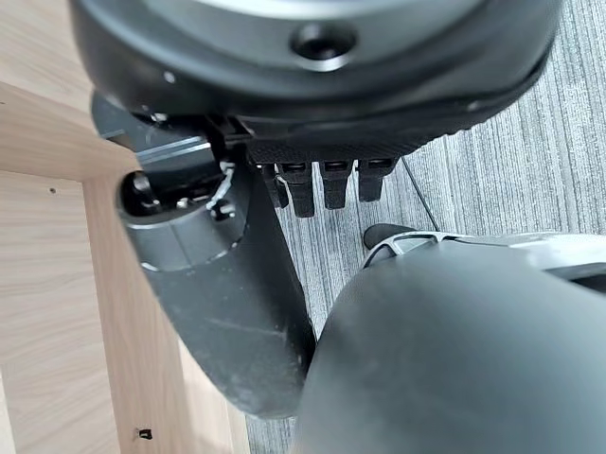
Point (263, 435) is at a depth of twenty-four inches.
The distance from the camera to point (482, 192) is twenty inches.
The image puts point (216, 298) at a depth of three inches.
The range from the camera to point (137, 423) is twenty-two inches.
